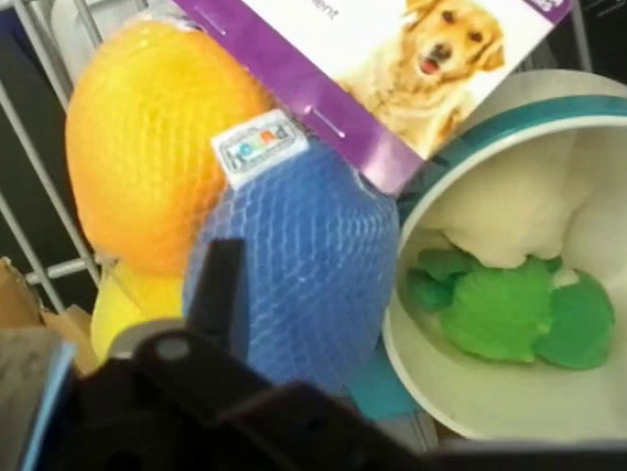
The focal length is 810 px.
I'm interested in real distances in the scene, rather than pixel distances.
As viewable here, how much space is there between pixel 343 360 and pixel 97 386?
122 millimetres

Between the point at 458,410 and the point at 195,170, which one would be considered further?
the point at 458,410

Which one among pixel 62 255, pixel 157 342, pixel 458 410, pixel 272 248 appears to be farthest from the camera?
pixel 62 255

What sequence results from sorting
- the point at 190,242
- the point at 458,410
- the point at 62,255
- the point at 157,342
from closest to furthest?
the point at 157,342 → the point at 190,242 → the point at 458,410 → the point at 62,255

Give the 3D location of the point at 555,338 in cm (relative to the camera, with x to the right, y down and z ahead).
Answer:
(8.7, 3.7, 29.4)

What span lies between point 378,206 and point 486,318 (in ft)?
0.31

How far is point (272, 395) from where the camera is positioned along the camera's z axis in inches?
3.84

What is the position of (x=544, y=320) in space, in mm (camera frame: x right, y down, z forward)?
(82, 30, 289)

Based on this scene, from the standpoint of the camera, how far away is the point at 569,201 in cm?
27.3

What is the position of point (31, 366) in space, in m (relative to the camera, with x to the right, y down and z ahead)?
(-0.037, 0.017, 0.108)

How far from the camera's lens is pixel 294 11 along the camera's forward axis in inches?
8.90

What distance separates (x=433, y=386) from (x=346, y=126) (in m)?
0.11

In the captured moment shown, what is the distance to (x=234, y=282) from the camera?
0.448 ft

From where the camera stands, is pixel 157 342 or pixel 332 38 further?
pixel 332 38

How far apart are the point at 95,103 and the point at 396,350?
120 millimetres

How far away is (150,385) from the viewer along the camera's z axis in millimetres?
111

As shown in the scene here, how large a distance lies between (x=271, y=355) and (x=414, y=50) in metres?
0.09

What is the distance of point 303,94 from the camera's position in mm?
222

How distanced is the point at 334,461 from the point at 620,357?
242 mm

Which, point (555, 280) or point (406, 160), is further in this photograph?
point (555, 280)

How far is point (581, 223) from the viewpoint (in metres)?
0.29

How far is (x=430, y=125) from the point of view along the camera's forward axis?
0.705 ft

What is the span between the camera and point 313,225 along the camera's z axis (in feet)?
0.69
